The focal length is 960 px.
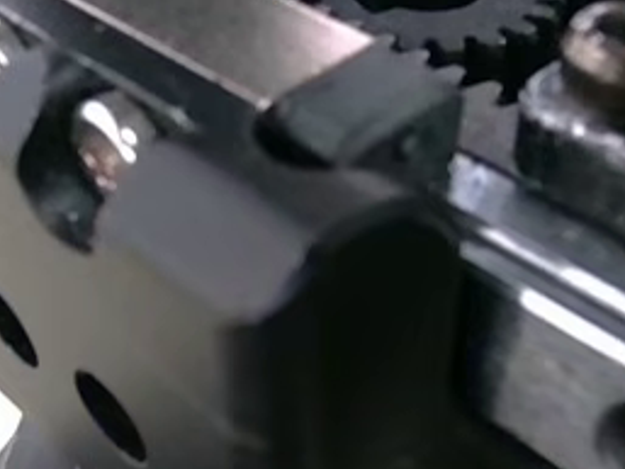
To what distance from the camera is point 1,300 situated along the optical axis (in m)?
0.06

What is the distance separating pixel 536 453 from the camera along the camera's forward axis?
0.05 meters

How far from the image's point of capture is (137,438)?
5.3 centimetres

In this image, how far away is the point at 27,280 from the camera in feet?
0.17
